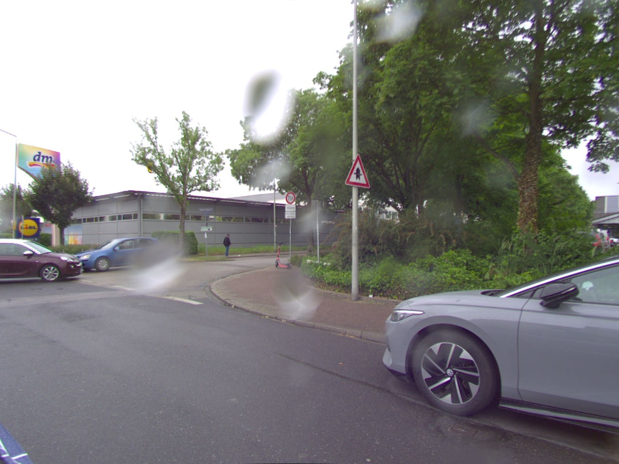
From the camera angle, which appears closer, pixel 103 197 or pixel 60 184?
pixel 60 184

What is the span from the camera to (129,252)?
17.4 meters

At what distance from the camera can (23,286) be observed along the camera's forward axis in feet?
39.7

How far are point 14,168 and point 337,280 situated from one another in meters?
26.7

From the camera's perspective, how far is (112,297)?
972cm

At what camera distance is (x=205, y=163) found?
26.6 meters

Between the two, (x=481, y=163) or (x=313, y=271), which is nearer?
(x=313, y=271)

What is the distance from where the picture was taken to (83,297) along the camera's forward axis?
9.87m

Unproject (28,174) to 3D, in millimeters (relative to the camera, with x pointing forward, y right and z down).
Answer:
(28936, -21675, -4322)

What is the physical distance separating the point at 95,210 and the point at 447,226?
35.0 m

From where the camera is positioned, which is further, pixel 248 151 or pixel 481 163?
pixel 248 151

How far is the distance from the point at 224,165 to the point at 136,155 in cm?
547

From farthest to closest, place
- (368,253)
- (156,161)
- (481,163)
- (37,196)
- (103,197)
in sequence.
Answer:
(103,197) > (37,196) > (156,161) > (481,163) > (368,253)

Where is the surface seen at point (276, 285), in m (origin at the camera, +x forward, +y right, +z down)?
(11.86, -1.04, 1.61)

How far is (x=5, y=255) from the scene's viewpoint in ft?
39.8

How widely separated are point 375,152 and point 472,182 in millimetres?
7005

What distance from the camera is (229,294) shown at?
34.5ft

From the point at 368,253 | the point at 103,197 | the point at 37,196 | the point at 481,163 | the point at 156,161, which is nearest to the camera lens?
the point at 368,253

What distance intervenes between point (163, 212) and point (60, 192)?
8.24 m

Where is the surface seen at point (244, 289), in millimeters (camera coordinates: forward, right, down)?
(11125, -1885, 1632)

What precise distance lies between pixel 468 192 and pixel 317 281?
41.5ft

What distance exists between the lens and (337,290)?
9.74 meters

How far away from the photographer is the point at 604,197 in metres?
72.4
